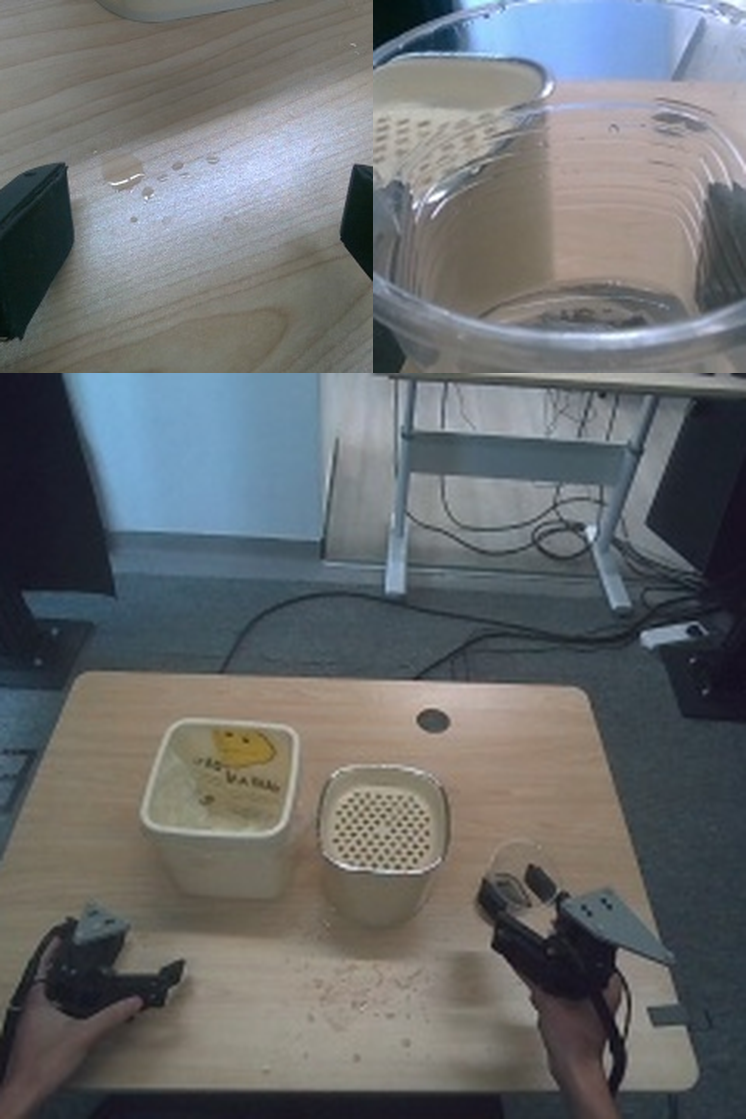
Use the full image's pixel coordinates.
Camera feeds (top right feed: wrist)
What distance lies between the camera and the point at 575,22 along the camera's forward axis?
11.6cm

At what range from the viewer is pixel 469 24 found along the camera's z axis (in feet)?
0.348

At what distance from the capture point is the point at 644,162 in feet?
0.457

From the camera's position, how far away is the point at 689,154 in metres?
0.127

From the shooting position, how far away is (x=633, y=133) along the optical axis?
0.442 ft

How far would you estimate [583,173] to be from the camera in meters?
0.146
